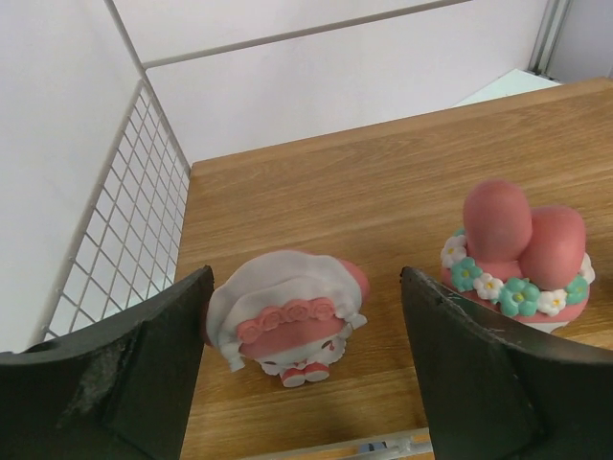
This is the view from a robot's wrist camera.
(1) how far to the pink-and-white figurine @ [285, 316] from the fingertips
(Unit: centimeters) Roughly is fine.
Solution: approx. 4 cm
